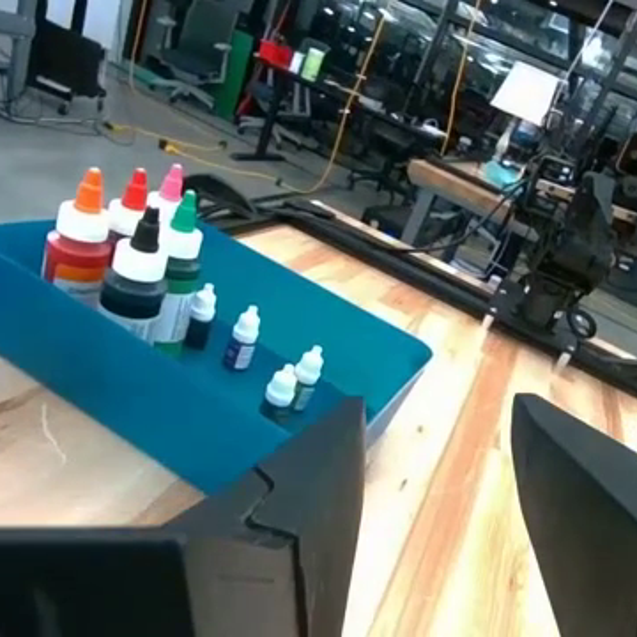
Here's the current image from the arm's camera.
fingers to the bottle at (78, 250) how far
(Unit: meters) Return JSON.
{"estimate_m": 0.295}
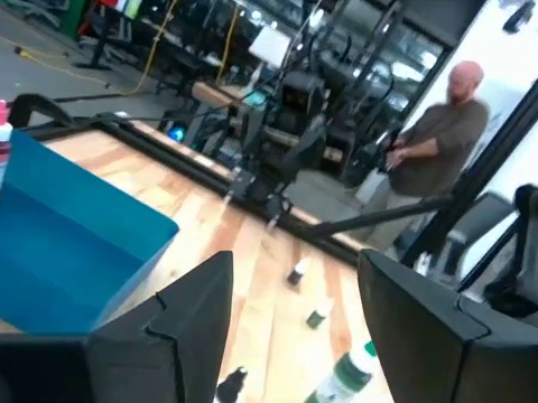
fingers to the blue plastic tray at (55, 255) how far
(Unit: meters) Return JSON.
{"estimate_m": 0.376}
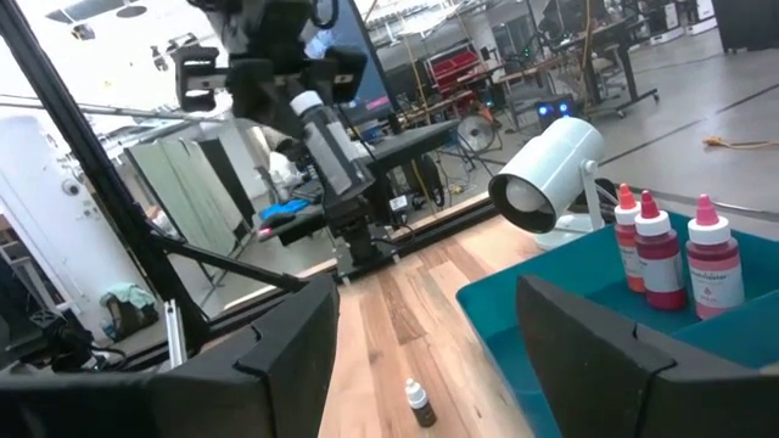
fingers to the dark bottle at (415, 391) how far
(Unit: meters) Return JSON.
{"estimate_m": 0.290}
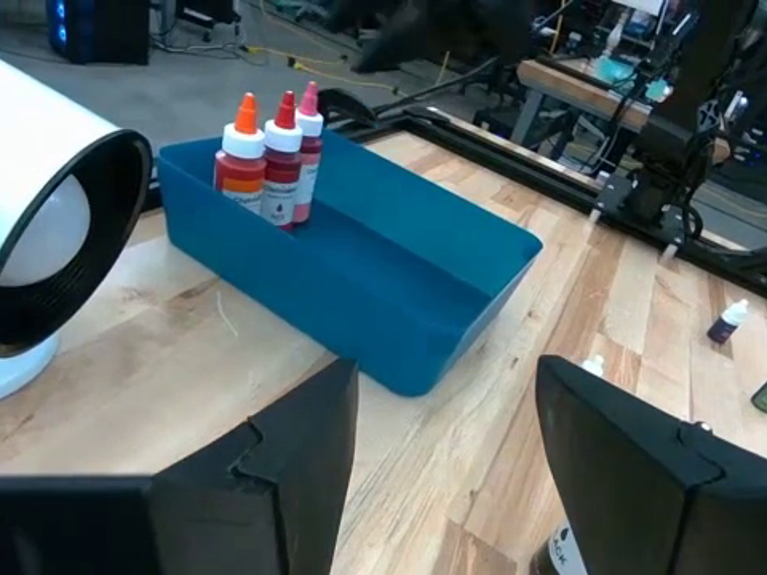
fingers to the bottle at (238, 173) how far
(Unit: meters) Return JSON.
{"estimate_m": 0.294}
